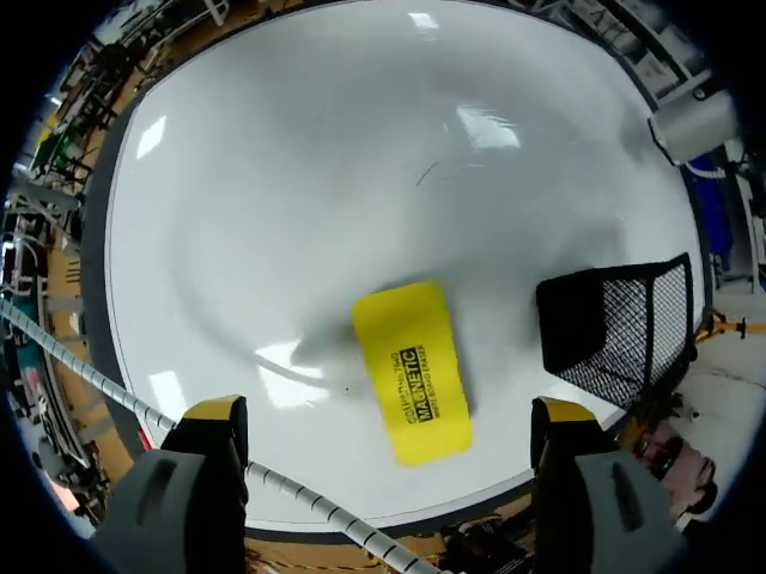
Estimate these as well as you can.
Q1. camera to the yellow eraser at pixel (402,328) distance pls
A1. approx. 13 cm

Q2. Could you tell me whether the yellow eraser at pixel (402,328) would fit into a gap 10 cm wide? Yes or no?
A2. yes

